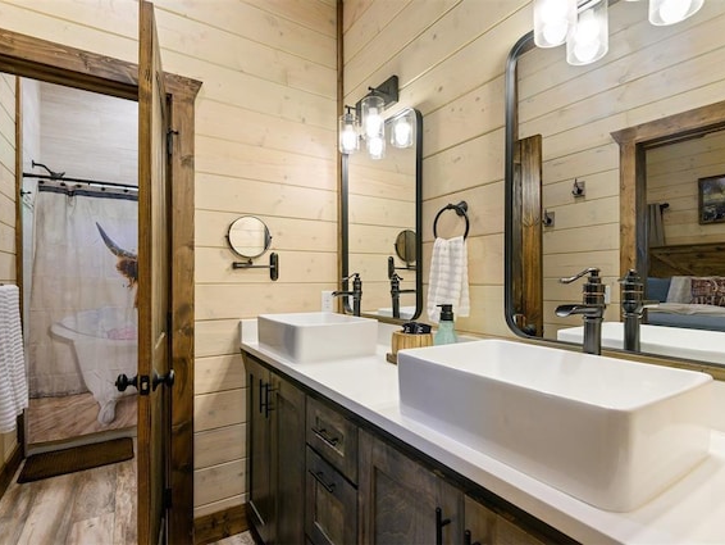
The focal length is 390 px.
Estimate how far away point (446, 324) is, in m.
1.31
